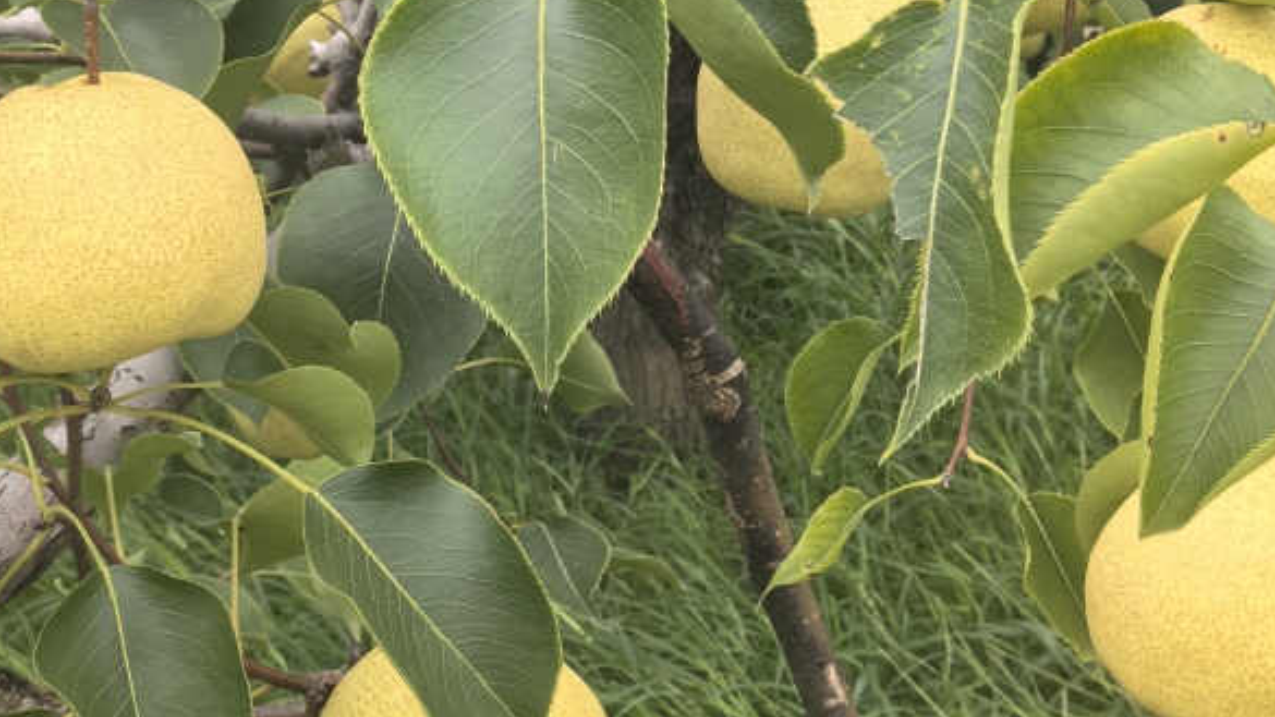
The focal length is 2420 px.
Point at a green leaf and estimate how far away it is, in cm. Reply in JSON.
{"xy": [946, 175], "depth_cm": 56.8}
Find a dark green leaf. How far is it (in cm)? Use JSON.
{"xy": [441, 598], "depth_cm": 66.8}
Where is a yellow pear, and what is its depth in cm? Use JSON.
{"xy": [1256, 622], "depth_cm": 62.2}
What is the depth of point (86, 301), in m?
0.634
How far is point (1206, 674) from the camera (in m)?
0.633
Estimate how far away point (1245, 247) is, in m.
0.583
